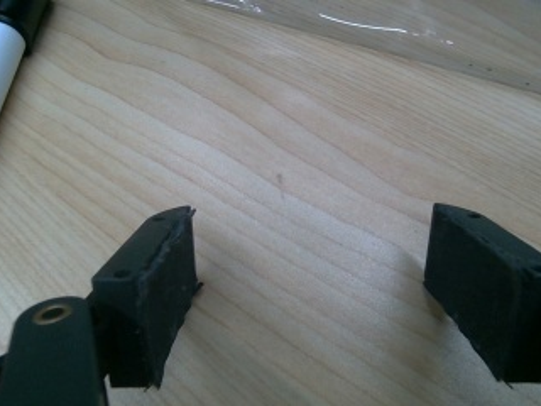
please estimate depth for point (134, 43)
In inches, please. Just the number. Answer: 6.3
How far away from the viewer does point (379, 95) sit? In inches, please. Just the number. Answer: 5.6
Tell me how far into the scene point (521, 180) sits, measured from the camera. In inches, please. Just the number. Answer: 4.8
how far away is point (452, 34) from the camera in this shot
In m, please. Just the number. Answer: 0.160
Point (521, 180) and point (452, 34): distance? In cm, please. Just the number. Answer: 7.8
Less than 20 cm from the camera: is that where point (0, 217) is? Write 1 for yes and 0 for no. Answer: 1
